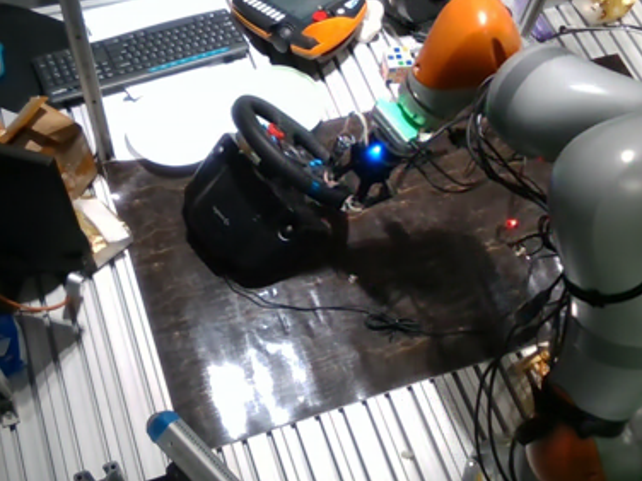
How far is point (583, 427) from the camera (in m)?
0.927
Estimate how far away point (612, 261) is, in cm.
79.7
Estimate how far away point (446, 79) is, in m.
1.106
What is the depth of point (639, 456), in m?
0.953
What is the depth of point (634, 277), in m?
0.811
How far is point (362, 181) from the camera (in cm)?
130.5
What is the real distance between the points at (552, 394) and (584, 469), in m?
0.097
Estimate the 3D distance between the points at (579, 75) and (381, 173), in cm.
44.0
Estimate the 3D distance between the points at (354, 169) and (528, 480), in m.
0.582
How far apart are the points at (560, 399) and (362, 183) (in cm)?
52.2
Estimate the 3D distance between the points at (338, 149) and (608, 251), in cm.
61.6
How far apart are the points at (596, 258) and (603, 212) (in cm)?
5.7
